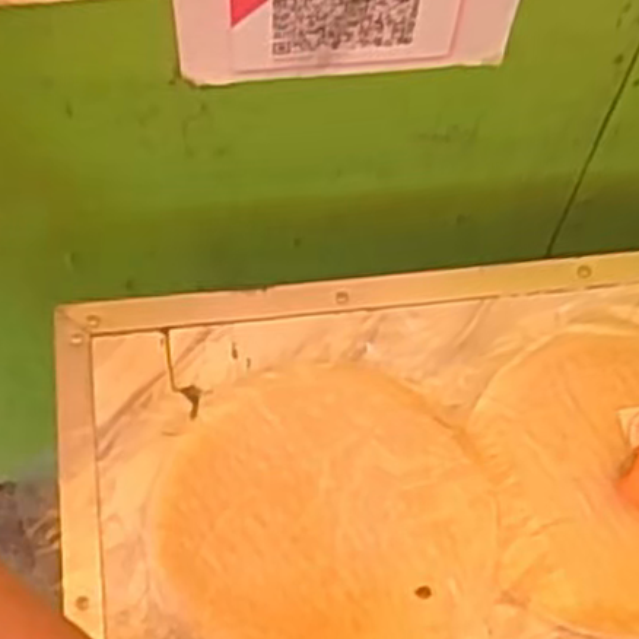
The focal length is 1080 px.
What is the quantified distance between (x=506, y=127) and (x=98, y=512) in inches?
15.99

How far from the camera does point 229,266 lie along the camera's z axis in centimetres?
93.1

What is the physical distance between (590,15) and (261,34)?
0.693 feet

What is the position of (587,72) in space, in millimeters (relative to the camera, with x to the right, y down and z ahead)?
(183, -168, 775)

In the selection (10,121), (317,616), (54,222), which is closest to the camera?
(317,616)

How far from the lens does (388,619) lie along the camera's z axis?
2.187 ft

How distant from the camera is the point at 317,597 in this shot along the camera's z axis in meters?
0.674

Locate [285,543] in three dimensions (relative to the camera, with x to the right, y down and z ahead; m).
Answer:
(-0.022, 0.145, 0.691)

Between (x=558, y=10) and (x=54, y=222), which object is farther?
(x=54, y=222)

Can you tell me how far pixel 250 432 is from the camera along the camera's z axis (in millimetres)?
728

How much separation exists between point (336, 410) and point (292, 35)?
0.797 ft

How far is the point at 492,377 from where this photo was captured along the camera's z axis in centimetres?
75.0

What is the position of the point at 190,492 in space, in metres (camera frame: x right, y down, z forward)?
(-0.086, 0.115, 0.707)

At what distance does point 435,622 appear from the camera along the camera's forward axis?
0.668 m

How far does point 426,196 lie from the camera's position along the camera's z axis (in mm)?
887

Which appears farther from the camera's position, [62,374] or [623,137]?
[623,137]

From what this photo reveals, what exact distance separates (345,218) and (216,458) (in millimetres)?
267

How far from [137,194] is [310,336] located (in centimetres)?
18.3

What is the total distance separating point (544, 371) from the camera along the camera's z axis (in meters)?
0.759

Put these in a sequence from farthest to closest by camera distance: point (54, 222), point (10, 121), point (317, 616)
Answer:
1. point (54, 222)
2. point (10, 121)
3. point (317, 616)

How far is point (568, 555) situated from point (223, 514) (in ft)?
0.740

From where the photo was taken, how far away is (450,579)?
2.235 feet
